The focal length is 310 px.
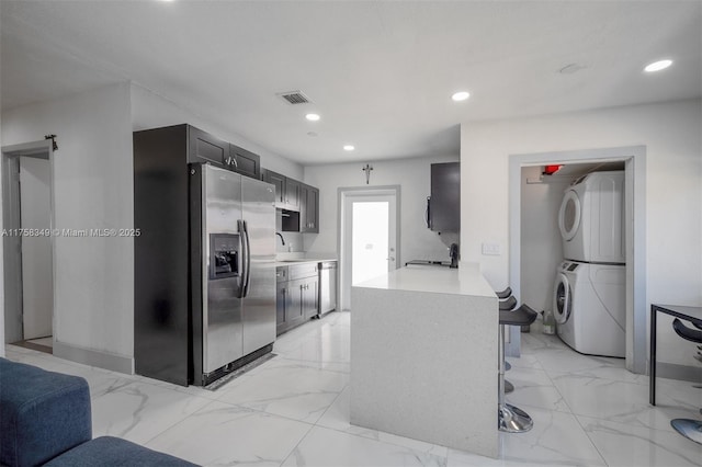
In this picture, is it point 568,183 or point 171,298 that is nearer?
point 171,298

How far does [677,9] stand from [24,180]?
6.07 meters

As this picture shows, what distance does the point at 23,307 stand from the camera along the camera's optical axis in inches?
146

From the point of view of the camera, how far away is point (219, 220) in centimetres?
270

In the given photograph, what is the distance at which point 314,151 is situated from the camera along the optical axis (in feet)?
15.8

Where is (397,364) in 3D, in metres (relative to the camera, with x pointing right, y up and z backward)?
(0.29, -0.81, -1.94)

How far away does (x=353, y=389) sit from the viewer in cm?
206

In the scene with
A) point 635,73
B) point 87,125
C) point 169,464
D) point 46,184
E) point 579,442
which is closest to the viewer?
point 169,464

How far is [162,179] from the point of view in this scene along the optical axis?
2.68 meters

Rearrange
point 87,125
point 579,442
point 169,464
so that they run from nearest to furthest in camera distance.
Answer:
point 169,464, point 579,442, point 87,125

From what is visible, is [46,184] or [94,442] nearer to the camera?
[94,442]

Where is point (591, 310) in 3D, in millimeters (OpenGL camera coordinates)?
(2671, -858, -3482)

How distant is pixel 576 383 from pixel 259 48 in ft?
12.4

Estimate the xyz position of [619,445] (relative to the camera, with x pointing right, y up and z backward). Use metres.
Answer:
(1.64, -1.30, -1.92)

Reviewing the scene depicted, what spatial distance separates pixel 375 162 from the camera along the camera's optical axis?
5402 mm

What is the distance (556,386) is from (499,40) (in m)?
2.80

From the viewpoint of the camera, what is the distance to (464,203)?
356 centimetres

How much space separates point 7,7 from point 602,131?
4.79 metres

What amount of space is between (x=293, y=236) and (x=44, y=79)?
3469 mm

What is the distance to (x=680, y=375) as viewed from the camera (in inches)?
115

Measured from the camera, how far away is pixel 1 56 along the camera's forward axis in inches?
94.1

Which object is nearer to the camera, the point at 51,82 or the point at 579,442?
the point at 579,442

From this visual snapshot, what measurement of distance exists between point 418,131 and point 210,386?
3487 mm
